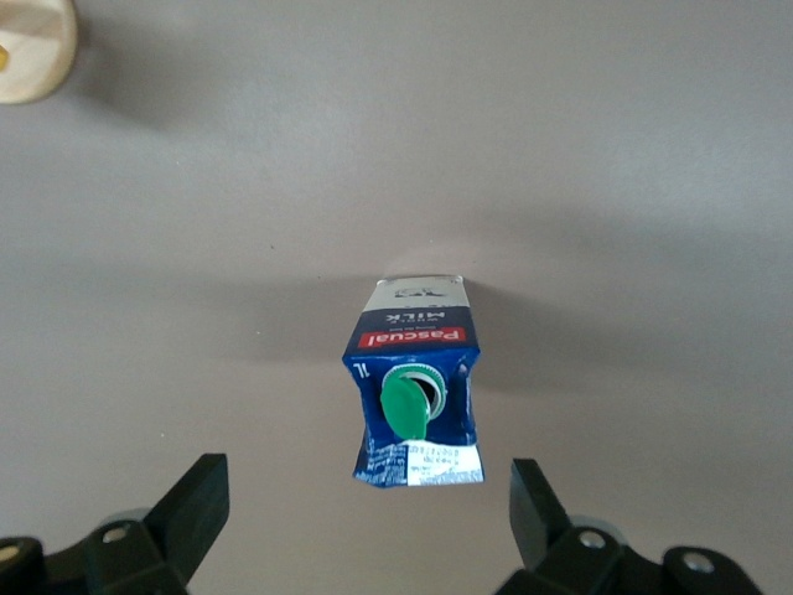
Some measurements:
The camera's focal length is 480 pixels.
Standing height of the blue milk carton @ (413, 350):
213 millimetres
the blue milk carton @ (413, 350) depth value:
248 millimetres
